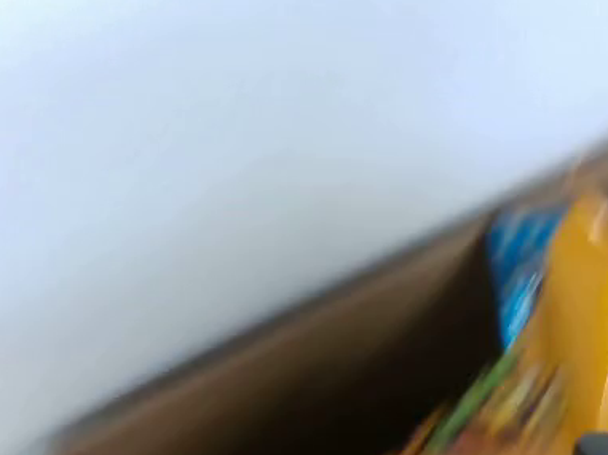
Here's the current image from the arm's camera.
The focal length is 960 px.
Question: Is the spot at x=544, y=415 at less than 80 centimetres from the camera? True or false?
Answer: True

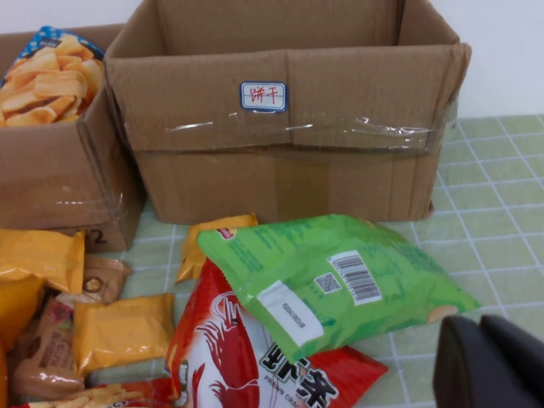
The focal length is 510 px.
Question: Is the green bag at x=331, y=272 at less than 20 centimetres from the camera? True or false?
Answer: False

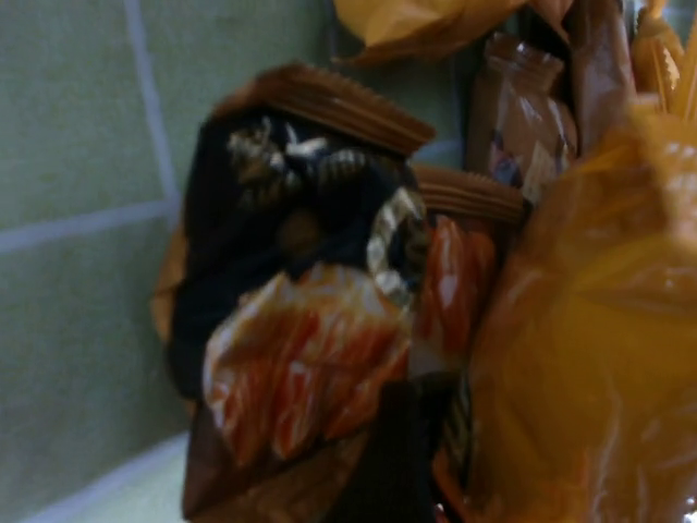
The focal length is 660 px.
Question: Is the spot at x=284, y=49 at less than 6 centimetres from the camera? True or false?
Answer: False

